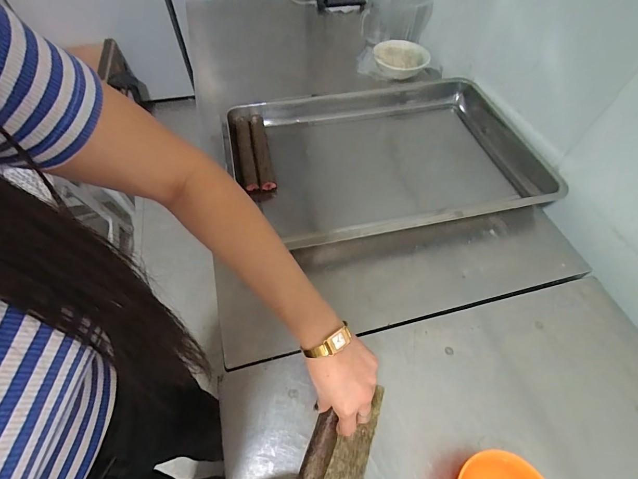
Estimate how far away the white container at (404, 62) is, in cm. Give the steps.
Opposite edges: (373, 58), (430, 58)
Actual size: about 14.0 cm
Size in pixels = 430 - 373 = 57 px
Focal length: about 320 px
Depth = focal length * actual size / size in pixels = 320 * 14.0 / 57 = 78.6 cm
